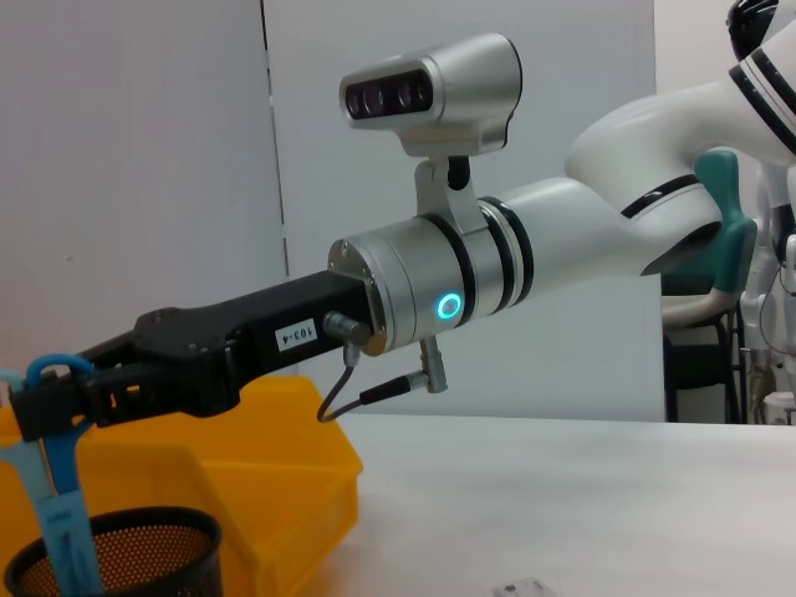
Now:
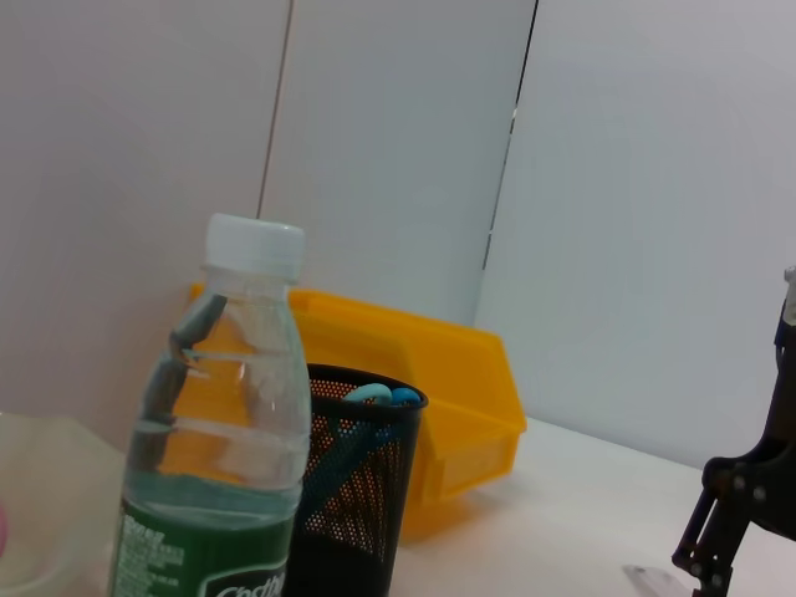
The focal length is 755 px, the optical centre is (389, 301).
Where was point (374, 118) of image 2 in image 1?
[104, 160]
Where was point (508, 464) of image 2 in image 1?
[353, 514]
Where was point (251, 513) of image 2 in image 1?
out of view
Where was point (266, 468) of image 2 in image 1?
out of view
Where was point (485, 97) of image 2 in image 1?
[233, 97]
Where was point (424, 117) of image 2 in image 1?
[167, 140]
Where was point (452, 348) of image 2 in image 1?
[261, 404]
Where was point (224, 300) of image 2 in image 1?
out of view
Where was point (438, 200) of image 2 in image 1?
[213, 223]
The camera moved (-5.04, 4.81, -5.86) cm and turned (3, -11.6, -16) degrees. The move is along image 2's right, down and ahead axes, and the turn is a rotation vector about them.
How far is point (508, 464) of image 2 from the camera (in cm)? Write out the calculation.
Match in image 1: (353, 514)
Lens distortion: small
Without the rotation = (353, 514) rotated by (-3, 11.6, 16) degrees = (441, 560)
Shift in y = 560 − 464 = 96 px
Pixels from centre = 560 − 301 = 259 px
Depth = (focal length × move down − pixels from centre × move ahead) ÷ shift = (755 × 4.81 − 259 × (-5.86)) ÷ 96 = (3631.55 − (-1517.74)) ÷ 96 = 5149.29 ÷ 96 = 53.6 cm
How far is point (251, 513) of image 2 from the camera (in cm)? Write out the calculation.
Match in image 1: out of view, so can't triangulate
Estimated depth ≈ 24.3 cm
